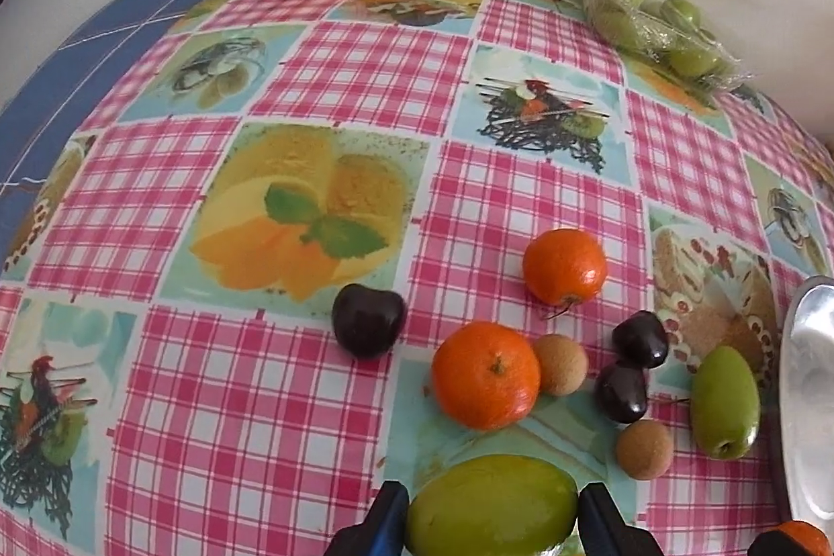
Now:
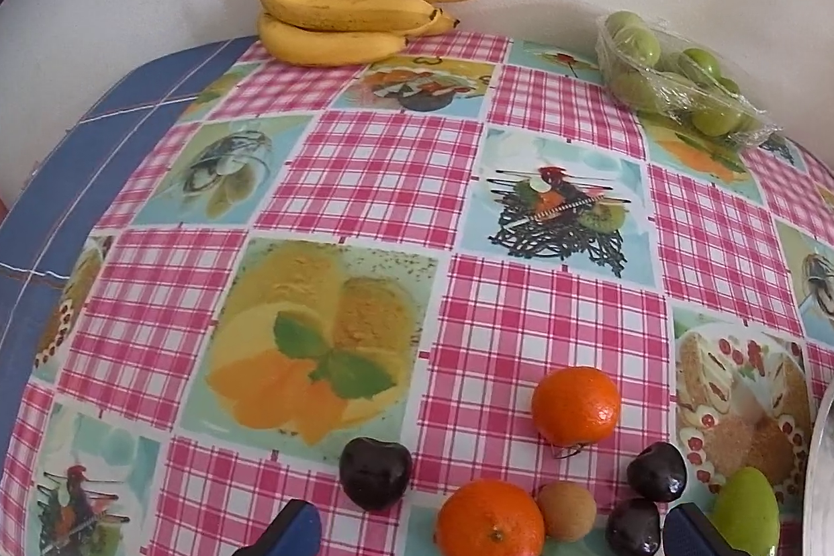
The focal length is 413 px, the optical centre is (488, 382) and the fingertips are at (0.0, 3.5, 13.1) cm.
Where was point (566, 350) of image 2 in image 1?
[550, 227]
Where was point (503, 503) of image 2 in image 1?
[501, 339]
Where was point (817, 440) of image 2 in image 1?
[785, 345]
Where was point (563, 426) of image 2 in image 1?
[555, 277]
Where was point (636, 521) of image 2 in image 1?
[623, 381]
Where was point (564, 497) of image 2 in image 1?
[557, 344]
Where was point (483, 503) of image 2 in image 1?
[482, 337]
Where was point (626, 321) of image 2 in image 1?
[605, 210]
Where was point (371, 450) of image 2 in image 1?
[366, 297]
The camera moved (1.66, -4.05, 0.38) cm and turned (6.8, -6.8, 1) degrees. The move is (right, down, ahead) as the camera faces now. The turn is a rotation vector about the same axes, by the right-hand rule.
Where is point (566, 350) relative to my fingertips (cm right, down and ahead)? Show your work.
Match in image 1: (550, 227)
Lens distortion: too large to triangulate
Estimated depth ≈ 19.8 cm
Right of the camera = (x − centre x) × depth ÷ focal length = (566 − 488) × 19.8 ÷ 413 = 3.7 cm
Down from the camera = (y − centre y) × depth ÷ focal length = (350 − 382) × 19.8 ÷ 413 = -1.5 cm
From the fingertips = (right, down, depth) − fingertips = (3.7, -1.5, 19.8) − (0.0, 3.5, 13.1) = (3.7, -5.0, 6.7) cm
Would closing now pinch that exact spot? no
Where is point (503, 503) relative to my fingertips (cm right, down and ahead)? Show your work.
Match in image 1: (501, 339)
Lens distortion: small
With the camera's turn undone = (501, 339) rotated by (-6.8, 6.8, -1) degrees = (550, 387)
Parallax in y = 387 − 503 = -116 px
Pixels from centre = 387 − 382 = 5 px
Depth = (focal length × move down − pixels from centre × move ahead) ÷ parallax = (413 × (-4.05) − 5 × 0.38) ÷ (-116) = (-1672.65 − 1.9) ÷ (-116) = -1674.55 ÷ (-116) = 14.4 cm
Right of the camera = (x − centre x) × depth ÷ focal length = (503 − 488) × 14.4 ÷ 413 = 0.5 cm
Down from the camera = (y − centre y) × depth ÷ focal length = (503 − 382) × 14.4 ÷ 413 = 4.2 cm
From the fingertips = (right, down, depth) − fingertips = (0.5, 4.2, 14.4) − (0.0, 3.5, 13.1) = (0.5, 0.7, 1.3) cm
Would closing now pinch that exact spot? maybe
